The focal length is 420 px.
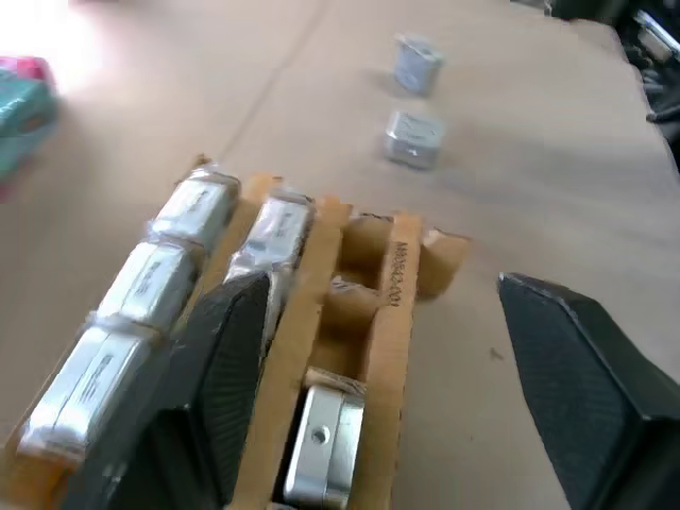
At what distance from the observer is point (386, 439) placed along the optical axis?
0.16 m

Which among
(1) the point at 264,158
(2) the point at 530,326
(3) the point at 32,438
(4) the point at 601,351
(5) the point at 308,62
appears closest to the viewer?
(4) the point at 601,351

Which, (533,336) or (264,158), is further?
(264,158)

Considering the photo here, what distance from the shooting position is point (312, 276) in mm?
202

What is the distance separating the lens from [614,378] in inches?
2.41

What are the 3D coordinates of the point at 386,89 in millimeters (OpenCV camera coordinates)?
(43, -157, 390)

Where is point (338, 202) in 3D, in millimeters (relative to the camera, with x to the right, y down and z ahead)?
(-1, -31, 237)

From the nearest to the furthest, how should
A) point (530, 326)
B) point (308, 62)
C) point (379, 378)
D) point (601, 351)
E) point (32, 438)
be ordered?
point (601, 351), point (530, 326), point (32, 438), point (379, 378), point (308, 62)

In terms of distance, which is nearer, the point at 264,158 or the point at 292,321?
the point at 292,321

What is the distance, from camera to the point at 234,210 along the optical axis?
0.709 feet

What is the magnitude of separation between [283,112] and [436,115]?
0.454 ft

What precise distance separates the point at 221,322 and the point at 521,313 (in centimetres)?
6.3

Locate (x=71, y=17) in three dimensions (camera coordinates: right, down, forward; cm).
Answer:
(-24.8, -22.3, 38.3)

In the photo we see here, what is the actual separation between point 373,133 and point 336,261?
17.0 centimetres

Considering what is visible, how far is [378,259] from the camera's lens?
0.24 m

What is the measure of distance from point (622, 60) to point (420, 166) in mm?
414

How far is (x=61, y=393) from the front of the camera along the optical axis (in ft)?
0.46

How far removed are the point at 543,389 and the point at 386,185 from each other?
0.788ft

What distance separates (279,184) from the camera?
0.766ft

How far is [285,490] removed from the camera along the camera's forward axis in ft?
0.45

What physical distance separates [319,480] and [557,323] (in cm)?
9.9

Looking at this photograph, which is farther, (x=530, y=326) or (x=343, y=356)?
(x=343, y=356)

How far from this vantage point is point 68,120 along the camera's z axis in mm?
297
